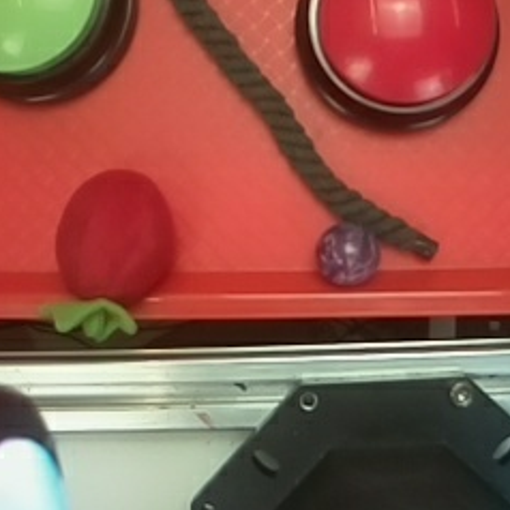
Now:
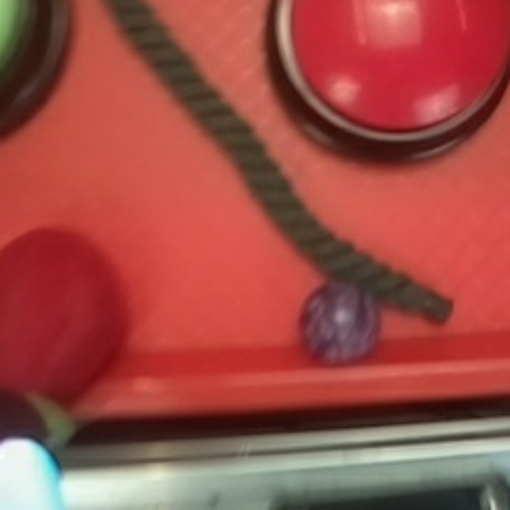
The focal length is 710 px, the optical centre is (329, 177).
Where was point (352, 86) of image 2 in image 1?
[365, 67]
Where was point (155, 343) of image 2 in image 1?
[198, 266]
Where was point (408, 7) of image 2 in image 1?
[412, 6]
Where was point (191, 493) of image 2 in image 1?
[227, 377]
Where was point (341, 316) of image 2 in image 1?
[349, 248]
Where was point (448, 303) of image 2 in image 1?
[435, 244]
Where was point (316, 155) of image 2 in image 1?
[333, 121]
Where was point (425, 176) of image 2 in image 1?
[420, 143]
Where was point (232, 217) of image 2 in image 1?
[263, 169]
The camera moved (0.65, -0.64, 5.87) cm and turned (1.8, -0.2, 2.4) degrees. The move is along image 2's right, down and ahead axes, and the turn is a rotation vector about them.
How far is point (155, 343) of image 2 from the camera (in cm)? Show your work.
Same point in image 1: (198, 266)
Lens distortion: small
With the camera's turn undone = (198, 266) rotated by (-1.8, 0.2, -2.4) degrees = (204, 294)
Parallax in x = 204 − 155 = 49 px
Pixels from centre = 204 − 329 = -125 px
Depth = (focal length × move right − pixels from centre × move ahead) / parallax = (710 × 0.65 − (-125) × 5.87) / 49 = (461.5 − (-733.75)) / 49 = 1195.25 / 49 = 24.4 cm
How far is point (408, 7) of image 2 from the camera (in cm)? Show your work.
Same point in image 1: (412, 6)
Lens distortion: small
With the camera's turn undone = (412, 6) rotated by (-1.8, 0.2, -2.4) degrees = (407, 26)
Parallax in y = 26 − 7 = 19 px
Pixels from centre = 26 − 177 = -151 px
Depth = (focal length × move down − pixels from centre × move ahead) / parallax = (710 × (-0.64) − (-151) × 5.87) / 19 = (-454.4 − (-886.37)) / 19 = 431.97 / 19 = 22.7 cm
